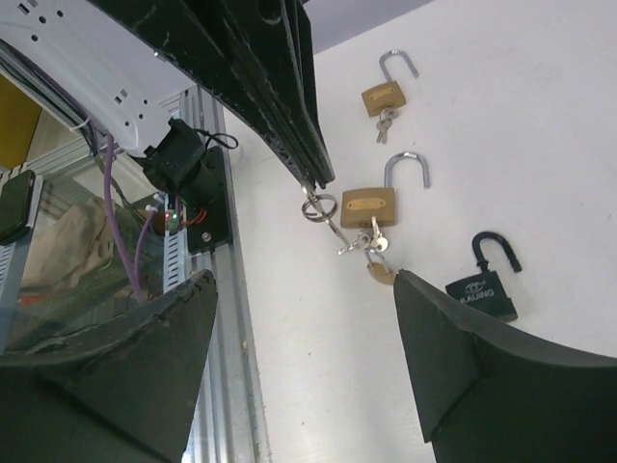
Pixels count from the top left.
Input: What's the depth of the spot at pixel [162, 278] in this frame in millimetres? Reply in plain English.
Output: 556 mm, roughly.
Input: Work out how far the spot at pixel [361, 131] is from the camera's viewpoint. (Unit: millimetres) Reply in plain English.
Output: I'd estimate 555 mm.
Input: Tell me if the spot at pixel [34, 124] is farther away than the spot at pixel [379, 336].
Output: yes
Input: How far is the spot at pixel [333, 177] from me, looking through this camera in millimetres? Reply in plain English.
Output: I'd estimate 171 mm.
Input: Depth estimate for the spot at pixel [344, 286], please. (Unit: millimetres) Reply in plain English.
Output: Depth: 444 mm.
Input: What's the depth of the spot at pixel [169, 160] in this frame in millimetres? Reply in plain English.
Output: It's roughly 474 mm from the lens.
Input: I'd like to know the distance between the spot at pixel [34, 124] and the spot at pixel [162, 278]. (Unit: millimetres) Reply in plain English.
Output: Straight line: 2766 mm.
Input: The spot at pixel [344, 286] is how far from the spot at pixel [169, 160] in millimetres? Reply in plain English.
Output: Around 271 mm.
